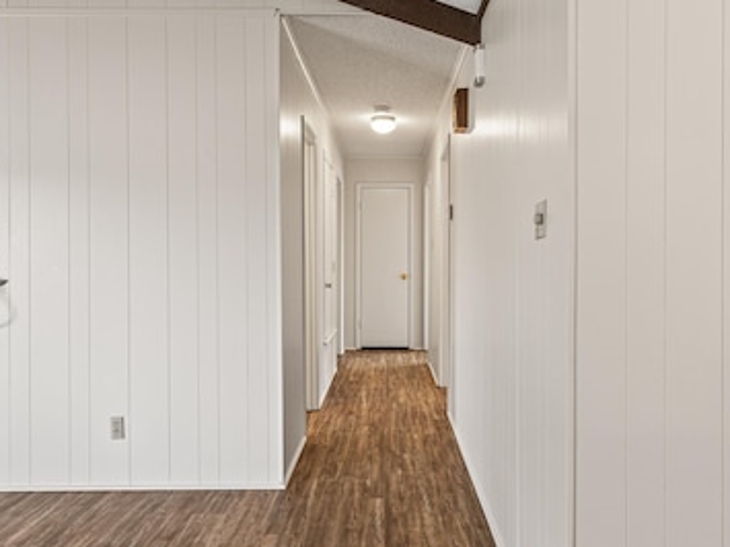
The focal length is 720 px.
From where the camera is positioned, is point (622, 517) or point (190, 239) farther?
point (190, 239)

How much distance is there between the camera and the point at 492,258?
2.97m

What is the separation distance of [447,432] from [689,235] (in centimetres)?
305

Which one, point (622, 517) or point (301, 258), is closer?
point (622, 517)

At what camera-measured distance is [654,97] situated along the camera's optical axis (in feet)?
5.43

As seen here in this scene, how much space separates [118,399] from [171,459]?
38 cm

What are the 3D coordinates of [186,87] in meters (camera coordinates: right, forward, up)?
(-0.85, 3.46, 0.89)

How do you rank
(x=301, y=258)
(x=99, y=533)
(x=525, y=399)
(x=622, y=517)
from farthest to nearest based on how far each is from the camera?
1. (x=301, y=258)
2. (x=99, y=533)
3. (x=525, y=399)
4. (x=622, y=517)

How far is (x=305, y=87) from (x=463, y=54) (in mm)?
1111

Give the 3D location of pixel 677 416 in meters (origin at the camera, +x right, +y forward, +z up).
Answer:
(0.75, 1.68, -0.34)

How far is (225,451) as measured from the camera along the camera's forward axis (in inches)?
139

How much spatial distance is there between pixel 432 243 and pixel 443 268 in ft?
4.68

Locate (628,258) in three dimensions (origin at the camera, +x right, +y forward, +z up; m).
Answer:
(0.63, 1.67, 0.04)

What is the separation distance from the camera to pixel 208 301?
350 cm

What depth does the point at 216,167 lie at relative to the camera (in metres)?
3.48

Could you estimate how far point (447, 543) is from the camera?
2.79 m

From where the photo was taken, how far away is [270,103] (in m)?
3.47

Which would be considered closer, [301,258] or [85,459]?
[85,459]

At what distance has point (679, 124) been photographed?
1.66 m

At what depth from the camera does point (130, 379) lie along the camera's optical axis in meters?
3.52

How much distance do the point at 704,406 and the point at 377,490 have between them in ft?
6.65

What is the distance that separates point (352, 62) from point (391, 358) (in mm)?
3968

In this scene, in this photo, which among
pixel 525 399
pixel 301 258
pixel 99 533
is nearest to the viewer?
pixel 525 399
